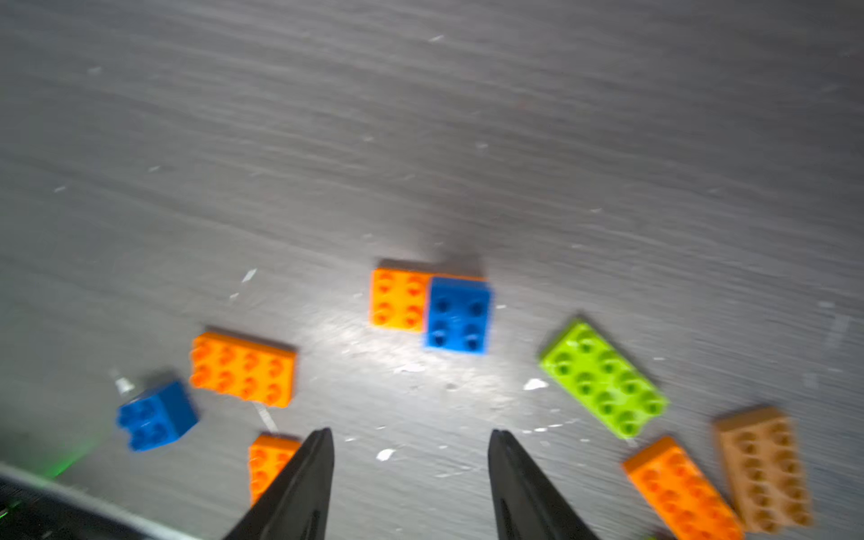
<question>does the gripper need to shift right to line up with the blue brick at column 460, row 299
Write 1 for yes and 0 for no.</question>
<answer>1</answer>
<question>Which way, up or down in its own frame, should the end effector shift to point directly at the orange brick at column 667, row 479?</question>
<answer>down</answer>
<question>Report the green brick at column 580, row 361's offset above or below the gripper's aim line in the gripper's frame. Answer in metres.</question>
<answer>0.025 metres down</answer>
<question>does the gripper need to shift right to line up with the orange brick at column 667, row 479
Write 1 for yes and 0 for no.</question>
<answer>1</answer>
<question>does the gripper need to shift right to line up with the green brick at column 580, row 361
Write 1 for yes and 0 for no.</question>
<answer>1</answer>
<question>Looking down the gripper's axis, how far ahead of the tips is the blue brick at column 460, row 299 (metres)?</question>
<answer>0.060 metres</answer>
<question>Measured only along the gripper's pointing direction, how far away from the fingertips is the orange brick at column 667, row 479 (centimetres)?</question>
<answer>4.2 centimetres</answer>
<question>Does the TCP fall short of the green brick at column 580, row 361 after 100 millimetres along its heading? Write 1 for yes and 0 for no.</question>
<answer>0</answer>
